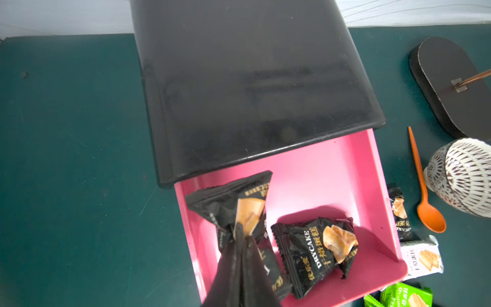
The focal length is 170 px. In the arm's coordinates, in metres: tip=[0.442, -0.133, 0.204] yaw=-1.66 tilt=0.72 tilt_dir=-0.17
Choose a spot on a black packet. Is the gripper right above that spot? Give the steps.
Black packet: at (403, 226)
Spot straight below the gripper: (243, 246)
Offset right in the image ≈ 0.277 m
Offset up in the image ≈ -0.021 m, after correcting for the viewing angle (in raw pixels, the point is above the landing spot)
Image right, in the arm's axes = (cos(yaw), sin(yaw)) = (cos(-1.66), sin(-1.66)) = (-0.089, -0.996)
Image up, in the arm's axes = (-sin(yaw), cos(yaw)) = (0.996, -0.089)
Move = offset right × image right + offset up × image up = 0.277 × (-0.089, -0.996) + (-0.021) × (0.996, -0.089) = (-0.046, -0.274) m
Target = tip + move = (0.442, -0.133) + (-0.046, -0.274) = (0.396, -0.407) m
Distance to move = √((-0.046)² + (-0.274)²) = 0.278 m
Lined up (within 0.02 m)? 0.278 ≥ 0.02, so no
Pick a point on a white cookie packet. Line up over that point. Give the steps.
White cookie packet: at (422, 257)
Spot straight below the gripper: (243, 246)
Offset right in the image ≈ 0.299 m
Offset up in the image ≈ -0.065 m
Image right, in the arm's axes = (cos(yaw), sin(yaw)) = (cos(-1.66), sin(-1.66)) = (-0.089, -0.996)
Image up, in the arm's axes = (-sin(yaw), cos(yaw)) = (0.996, -0.089)
Move = offset right × image right + offset up × image up = 0.299 × (-0.089, -0.996) + (-0.065) × (0.996, -0.089) = (-0.091, -0.292) m
Target = tip + move = (0.442, -0.133) + (-0.091, -0.292) = (0.351, -0.425) m
Distance to move = √((-0.091)² + (-0.292)²) = 0.306 m
Lined up already (within 0.02 m)? 0.306 ≥ 0.02, so no
